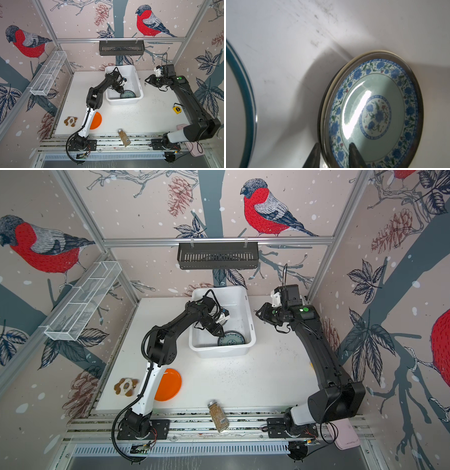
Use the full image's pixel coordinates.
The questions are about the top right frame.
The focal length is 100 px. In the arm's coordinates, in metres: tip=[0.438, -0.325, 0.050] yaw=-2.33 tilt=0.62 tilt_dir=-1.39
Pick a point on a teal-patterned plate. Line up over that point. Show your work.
Teal-patterned plate: at (375, 116)
Spot straight below the gripper: (330, 145)
Gap right in the image ≈ 0.068 m
Gap up in the image ≈ 0.017 m
Image right, in the arm's axes = (cos(yaw), sin(yaw)) = (cos(-2.33), sin(-2.33)) = (-0.688, -0.725)
Image up, in the arm's axes = (-sin(yaw), cos(yaw)) = (0.725, -0.688)
Move = gap right × image right + gap up × image up = 0.068 × (-0.688, -0.725) + 0.017 × (0.725, -0.688) = (-0.034, -0.061) m
Goal = tip + move = (0.438, -0.325) + (-0.034, -0.061) = (0.404, -0.386) m
Length of the move = √((-0.034)² + (-0.061)²) = 0.070 m
Already lined up (within 0.02 m)? 0.070 ≥ 0.02, so no
